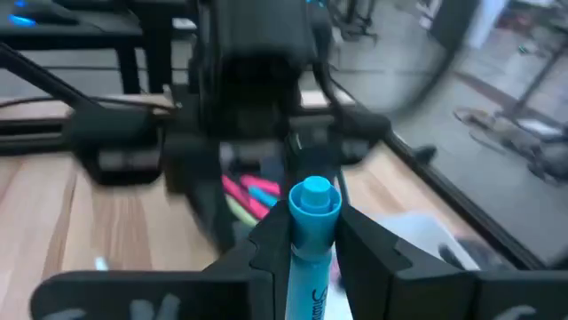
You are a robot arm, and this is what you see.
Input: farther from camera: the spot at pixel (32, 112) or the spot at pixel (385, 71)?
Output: the spot at pixel (385, 71)
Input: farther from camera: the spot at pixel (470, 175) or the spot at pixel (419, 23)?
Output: the spot at pixel (419, 23)
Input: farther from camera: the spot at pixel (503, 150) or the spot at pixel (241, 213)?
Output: the spot at pixel (503, 150)
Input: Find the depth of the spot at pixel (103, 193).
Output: ~0.4 m
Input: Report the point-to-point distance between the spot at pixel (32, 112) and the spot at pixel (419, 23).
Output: ~5.1 m
